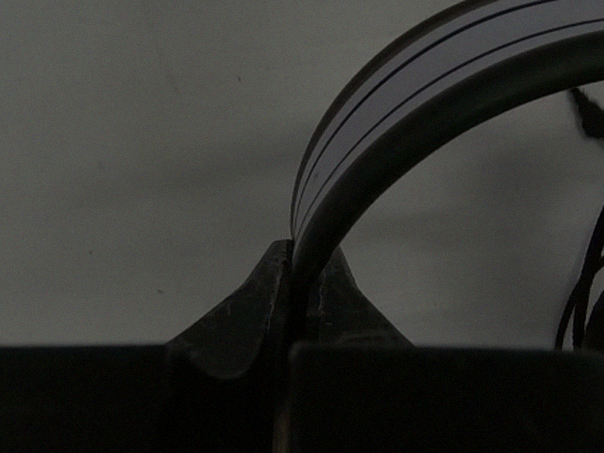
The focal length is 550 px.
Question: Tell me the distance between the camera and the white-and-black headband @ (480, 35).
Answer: around 96 millimetres

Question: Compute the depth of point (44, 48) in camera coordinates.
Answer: around 315 millimetres

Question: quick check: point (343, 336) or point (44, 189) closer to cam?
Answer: point (343, 336)

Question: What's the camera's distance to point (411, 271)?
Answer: around 323 millimetres

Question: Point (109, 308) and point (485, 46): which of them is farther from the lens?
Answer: point (109, 308)

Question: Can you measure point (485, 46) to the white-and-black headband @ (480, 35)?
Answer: around 5 millimetres

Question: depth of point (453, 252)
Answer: around 319 millimetres

